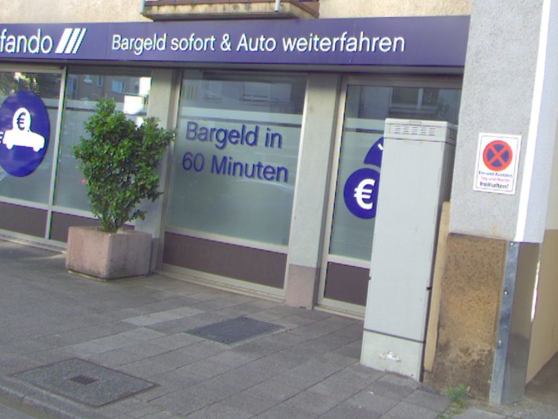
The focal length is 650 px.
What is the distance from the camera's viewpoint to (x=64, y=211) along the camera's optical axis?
903cm

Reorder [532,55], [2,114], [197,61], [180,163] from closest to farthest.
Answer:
1. [532,55]
2. [197,61]
3. [180,163]
4. [2,114]

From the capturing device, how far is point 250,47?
6.80 meters

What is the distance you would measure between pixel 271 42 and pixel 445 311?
334cm

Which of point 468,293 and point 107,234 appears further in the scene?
point 107,234

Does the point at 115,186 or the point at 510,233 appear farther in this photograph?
the point at 115,186

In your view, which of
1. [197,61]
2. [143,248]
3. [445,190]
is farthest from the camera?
[143,248]

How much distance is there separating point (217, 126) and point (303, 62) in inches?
79.9

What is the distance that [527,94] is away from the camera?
4411 mm

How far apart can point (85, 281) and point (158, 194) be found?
49.1 inches

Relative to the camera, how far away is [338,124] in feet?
22.6

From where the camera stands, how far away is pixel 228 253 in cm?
757

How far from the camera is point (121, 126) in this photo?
7.35 m

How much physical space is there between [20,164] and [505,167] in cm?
731

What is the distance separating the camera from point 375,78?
21.6ft

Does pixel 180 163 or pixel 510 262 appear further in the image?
pixel 180 163

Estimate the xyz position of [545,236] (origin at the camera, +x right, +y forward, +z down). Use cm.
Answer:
(197, 470, 19)

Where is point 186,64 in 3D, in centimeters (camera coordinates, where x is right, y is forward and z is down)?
(-105, 749, -158)

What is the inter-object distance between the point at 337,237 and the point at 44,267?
11.6ft

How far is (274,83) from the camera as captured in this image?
845 cm

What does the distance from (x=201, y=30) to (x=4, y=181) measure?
4451mm

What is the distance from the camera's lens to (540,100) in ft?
14.4

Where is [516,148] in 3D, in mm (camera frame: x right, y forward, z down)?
(1674, 4479, -411)
